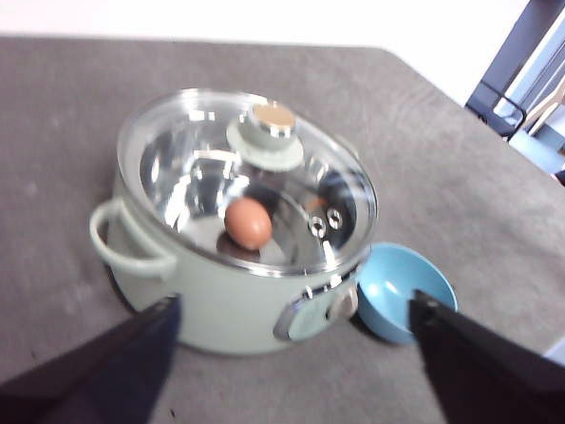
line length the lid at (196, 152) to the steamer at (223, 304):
8 inches
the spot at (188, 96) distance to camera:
18 inches
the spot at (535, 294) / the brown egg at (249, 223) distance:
18 inches
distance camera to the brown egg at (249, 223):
17 inches
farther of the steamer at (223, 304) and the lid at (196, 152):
The lid
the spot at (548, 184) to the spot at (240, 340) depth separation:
20 inches
